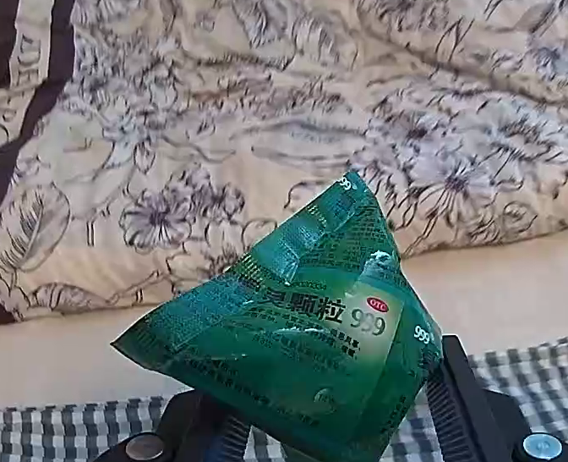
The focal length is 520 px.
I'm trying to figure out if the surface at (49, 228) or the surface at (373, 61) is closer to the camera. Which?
surface at (49, 228)

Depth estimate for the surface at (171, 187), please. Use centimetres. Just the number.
48.6

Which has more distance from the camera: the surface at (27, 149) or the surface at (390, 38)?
surface at (390, 38)

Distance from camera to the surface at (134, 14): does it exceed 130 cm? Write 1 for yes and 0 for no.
0

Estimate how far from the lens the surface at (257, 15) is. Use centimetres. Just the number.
64.9

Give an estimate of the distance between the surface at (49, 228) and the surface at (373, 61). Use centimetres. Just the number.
43.6

